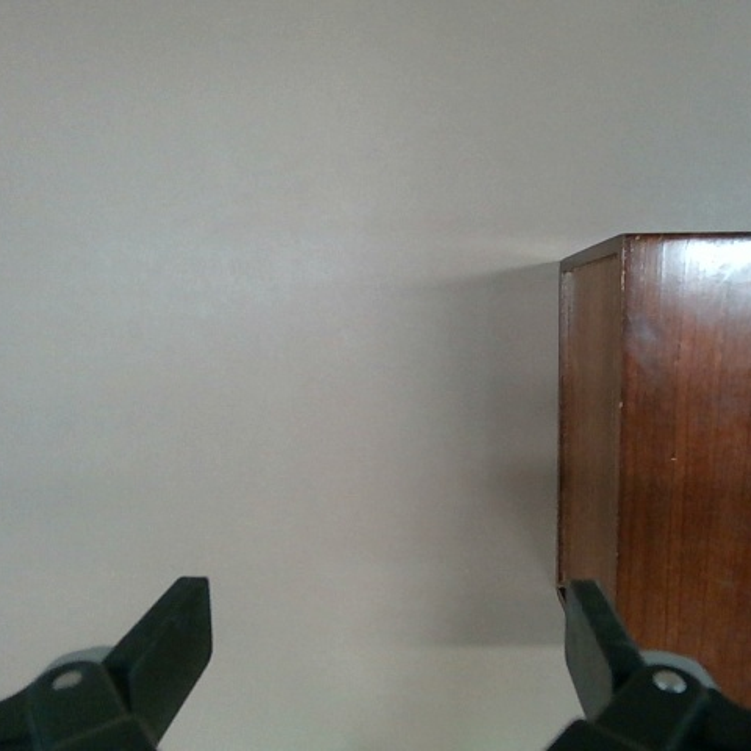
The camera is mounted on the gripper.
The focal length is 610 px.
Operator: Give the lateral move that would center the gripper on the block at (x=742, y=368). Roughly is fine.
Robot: Right: 0.22 metres.
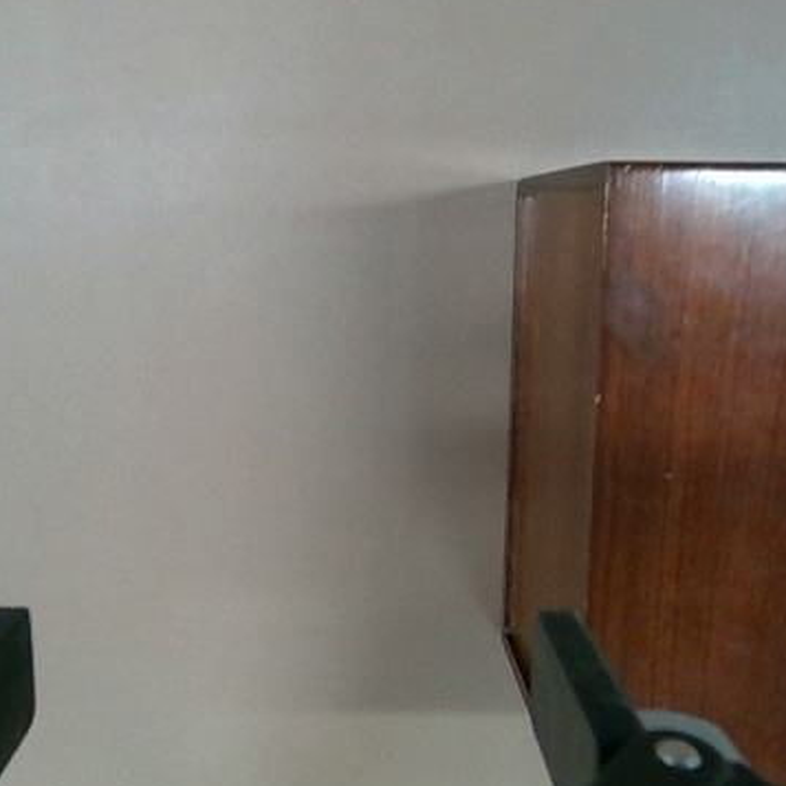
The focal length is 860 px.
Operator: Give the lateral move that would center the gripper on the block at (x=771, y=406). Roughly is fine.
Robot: Right: 0.22 metres.
